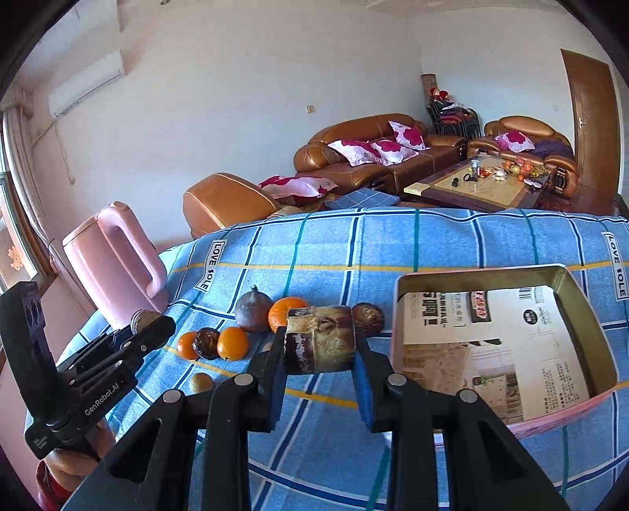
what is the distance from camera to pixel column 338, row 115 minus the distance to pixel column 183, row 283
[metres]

2.04

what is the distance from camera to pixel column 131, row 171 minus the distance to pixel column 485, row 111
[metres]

-0.87

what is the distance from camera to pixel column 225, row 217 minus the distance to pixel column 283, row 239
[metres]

0.66

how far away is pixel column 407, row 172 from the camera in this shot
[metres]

1.96

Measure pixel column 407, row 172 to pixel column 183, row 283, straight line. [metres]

2.11

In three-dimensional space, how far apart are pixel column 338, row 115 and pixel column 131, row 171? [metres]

2.30

